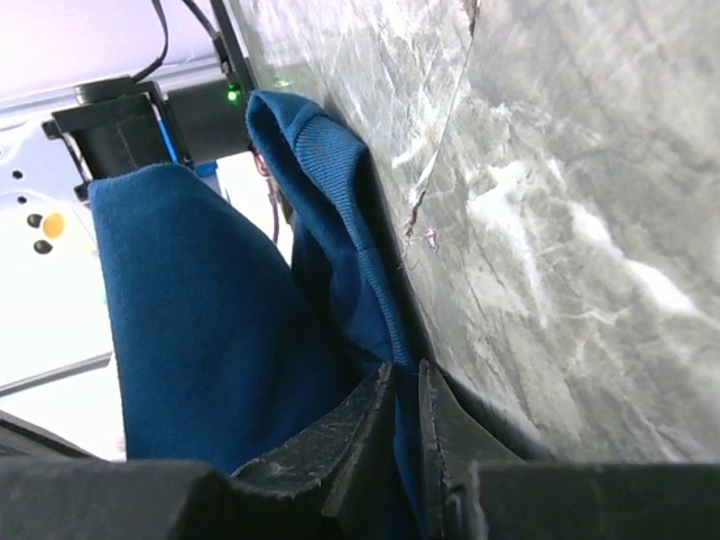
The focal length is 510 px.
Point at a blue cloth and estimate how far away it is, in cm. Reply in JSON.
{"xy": [239, 346], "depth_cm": 15.5}
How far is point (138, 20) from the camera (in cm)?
64.3
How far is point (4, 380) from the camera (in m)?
2.335
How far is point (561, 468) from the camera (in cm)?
3.4
